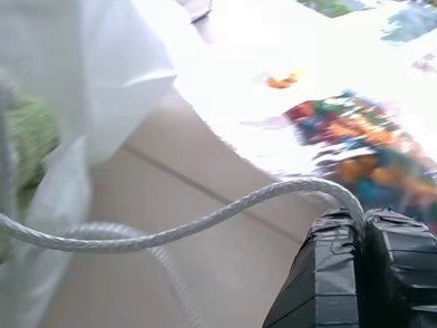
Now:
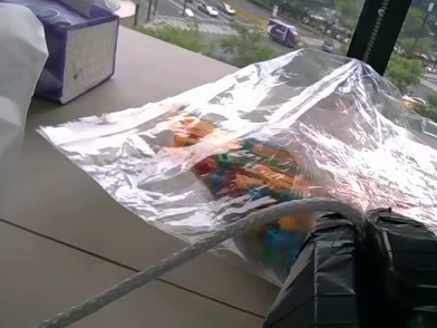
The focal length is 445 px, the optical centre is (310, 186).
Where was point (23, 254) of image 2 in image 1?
[133, 170]
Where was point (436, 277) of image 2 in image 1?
on the gripper
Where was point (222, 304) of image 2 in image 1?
hidden
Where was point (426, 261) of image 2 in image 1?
on the gripper
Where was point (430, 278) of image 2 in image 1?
on the gripper
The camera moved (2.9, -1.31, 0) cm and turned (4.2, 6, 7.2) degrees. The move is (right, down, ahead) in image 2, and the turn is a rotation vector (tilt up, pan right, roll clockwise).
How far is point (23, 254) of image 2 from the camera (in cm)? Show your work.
Match in image 1: (133, 170)
Lens distortion: small
Without the rotation = (133, 170) rotated by (-4.2, -6, -7.2) degrees = (78, 229)
Parallax in x = 78 − 23 = 55 px
Pixels from centre = 78 − 310 = -232 px
Depth = (focal length × move right − pixels from centre × move ahead) ÷ parallax = (445 × 2.9 − (-232) × 0) ÷ 55 = (1290.5 − 0) ÷ 55 = 1290.5 ÷ 55 = 23.5 cm
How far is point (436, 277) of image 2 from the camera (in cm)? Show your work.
Match in image 1: it moves with the camera, so can't triangulate
Depth by eye ≈ 6.8 cm
